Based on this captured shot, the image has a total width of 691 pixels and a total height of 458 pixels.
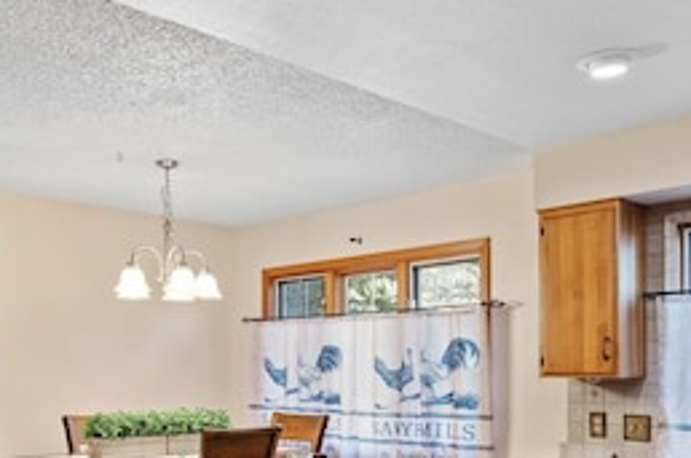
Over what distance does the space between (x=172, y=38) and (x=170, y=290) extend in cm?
163

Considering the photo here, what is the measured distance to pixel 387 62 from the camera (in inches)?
115

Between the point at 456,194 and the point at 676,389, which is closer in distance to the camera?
the point at 676,389

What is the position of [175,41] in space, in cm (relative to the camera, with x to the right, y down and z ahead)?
(-58, -62, 283)

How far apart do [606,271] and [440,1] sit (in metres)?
1.76

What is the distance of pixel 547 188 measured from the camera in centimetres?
403

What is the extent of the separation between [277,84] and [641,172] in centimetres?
165

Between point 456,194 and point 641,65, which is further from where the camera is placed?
point 456,194

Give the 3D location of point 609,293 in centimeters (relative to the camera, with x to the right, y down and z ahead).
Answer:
(117, 31, 374)

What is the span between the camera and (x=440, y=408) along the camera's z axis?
4.56 meters

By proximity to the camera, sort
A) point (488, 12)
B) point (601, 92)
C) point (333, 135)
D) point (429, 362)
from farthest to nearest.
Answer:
1. point (429, 362)
2. point (333, 135)
3. point (601, 92)
4. point (488, 12)

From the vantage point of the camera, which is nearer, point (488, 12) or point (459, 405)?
point (488, 12)

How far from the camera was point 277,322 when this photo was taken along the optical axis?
5.60 metres

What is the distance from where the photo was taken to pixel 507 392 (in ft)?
14.6

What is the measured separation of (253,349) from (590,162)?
111 inches

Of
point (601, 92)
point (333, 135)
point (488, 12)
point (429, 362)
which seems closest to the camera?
point (488, 12)

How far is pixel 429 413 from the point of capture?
4611mm

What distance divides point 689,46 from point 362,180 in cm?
222

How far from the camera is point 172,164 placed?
4.34m

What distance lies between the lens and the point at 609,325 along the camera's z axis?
3716 mm

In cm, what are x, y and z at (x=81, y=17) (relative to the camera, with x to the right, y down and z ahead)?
(-83, -65, 261)

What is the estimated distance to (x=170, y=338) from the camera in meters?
5.71

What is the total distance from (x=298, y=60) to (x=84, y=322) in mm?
3080
